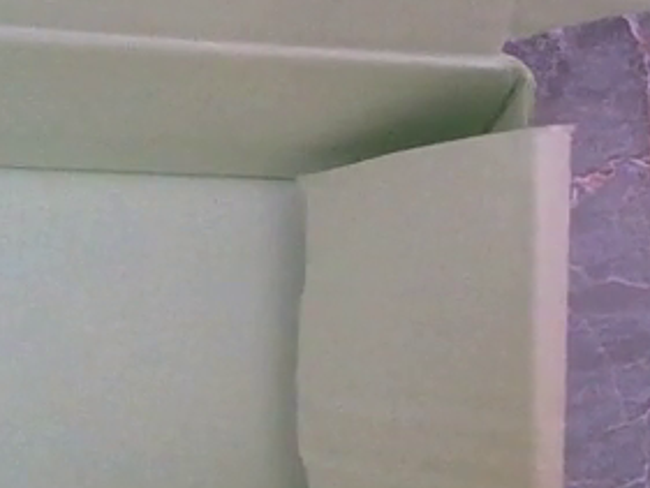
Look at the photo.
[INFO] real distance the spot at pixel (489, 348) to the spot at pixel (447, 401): 0.9 cm.
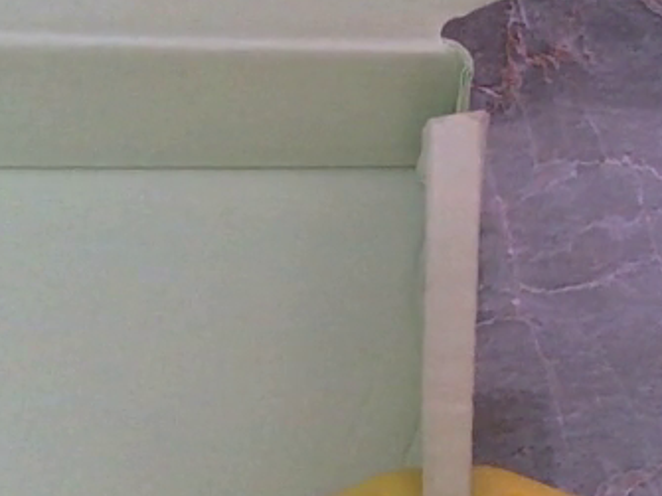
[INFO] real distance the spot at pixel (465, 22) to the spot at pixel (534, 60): 1.2 cm.
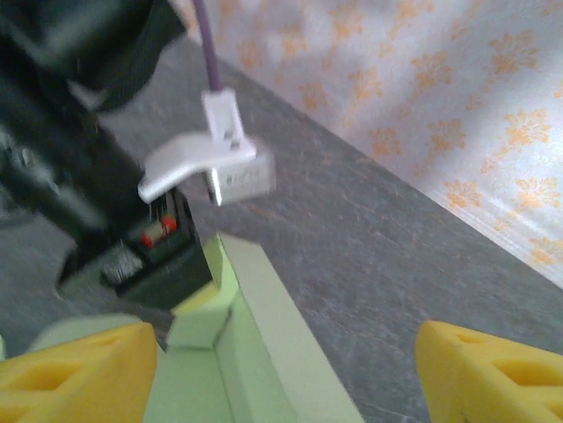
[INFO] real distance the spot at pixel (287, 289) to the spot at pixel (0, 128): 26.6 cm.
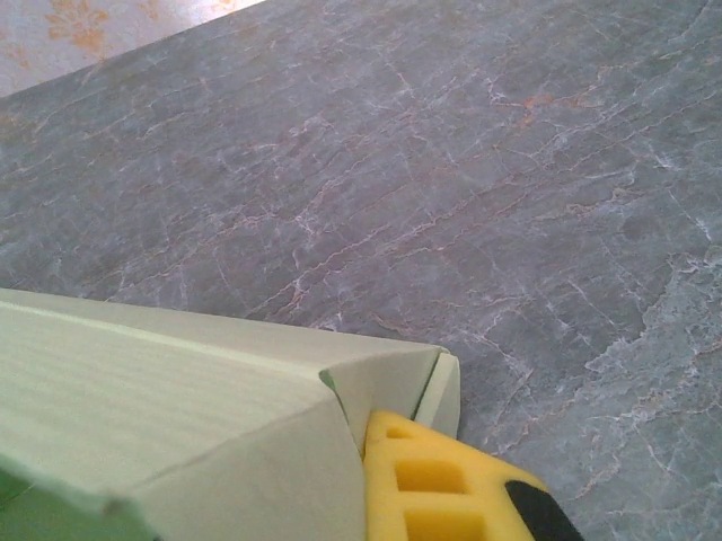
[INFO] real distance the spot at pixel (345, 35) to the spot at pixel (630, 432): 33.5 cm.
